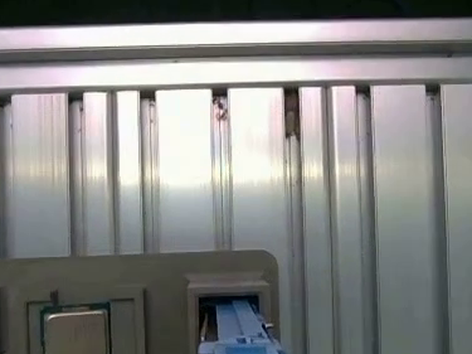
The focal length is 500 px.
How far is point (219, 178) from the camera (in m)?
0.279
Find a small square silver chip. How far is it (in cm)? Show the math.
Position in the image: (76, 333)
Edges: (44, 342), (107, 339)
Size in pixels = √((107 − 44)² + (342 − 339)²) = 63 px
Real size ≈ 3.1 cm
Depth = focal length × real size / size in pixels = 500 × 3.1 / 63 = 24.6 cm
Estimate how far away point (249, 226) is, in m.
0.276
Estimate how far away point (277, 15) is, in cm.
110.5
